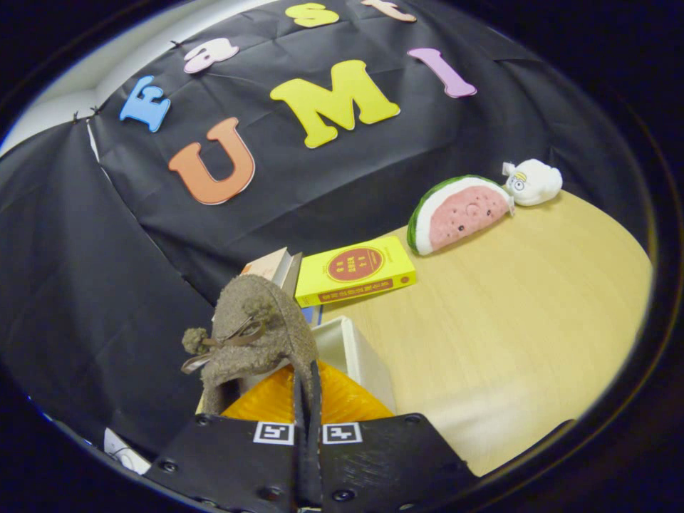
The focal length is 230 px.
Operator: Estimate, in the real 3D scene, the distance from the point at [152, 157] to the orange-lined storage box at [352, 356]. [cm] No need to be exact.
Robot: 106 cm
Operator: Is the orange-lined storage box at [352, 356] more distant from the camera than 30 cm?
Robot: no
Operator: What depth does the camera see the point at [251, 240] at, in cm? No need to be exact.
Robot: 83 cm
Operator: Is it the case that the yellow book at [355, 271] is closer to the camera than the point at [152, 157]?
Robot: yes
